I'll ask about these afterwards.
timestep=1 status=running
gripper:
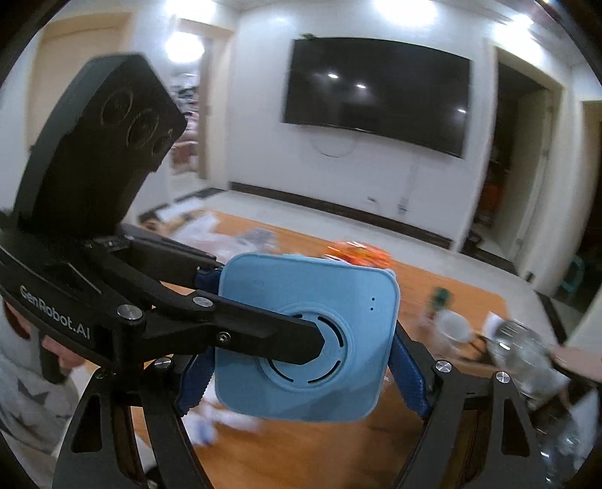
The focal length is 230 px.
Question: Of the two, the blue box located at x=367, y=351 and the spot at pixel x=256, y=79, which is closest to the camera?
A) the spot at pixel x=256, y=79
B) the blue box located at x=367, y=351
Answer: B

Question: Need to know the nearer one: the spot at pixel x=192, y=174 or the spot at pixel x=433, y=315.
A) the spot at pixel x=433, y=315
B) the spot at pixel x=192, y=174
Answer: A

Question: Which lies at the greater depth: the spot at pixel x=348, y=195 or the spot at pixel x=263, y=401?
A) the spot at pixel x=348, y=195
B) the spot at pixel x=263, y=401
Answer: A

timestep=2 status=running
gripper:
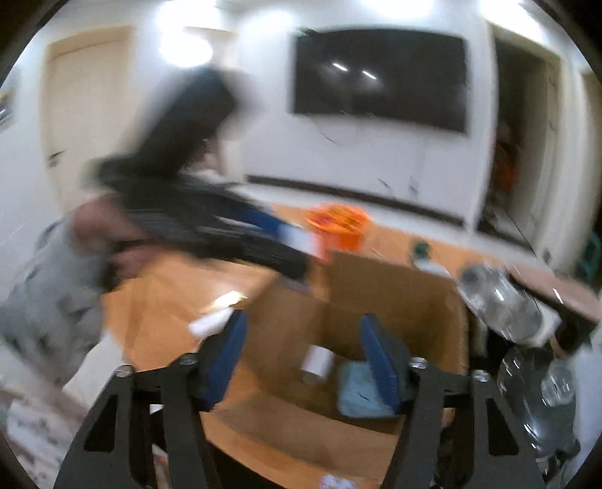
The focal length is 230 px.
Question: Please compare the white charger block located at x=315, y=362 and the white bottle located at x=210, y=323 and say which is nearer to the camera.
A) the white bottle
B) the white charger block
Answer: B

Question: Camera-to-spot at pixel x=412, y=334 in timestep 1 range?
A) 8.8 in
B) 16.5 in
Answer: B

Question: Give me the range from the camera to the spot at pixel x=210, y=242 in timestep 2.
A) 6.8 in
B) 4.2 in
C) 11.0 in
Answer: B

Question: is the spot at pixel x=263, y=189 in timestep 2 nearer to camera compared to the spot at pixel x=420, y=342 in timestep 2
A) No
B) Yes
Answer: A

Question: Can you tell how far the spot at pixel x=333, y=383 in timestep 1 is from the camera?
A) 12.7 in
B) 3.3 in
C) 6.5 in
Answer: B

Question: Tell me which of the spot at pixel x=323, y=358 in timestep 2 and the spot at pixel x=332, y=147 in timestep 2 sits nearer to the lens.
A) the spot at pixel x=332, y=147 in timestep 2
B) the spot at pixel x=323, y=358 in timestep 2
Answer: B

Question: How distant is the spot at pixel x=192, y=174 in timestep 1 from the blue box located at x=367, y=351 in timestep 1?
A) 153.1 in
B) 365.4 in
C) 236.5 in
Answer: A

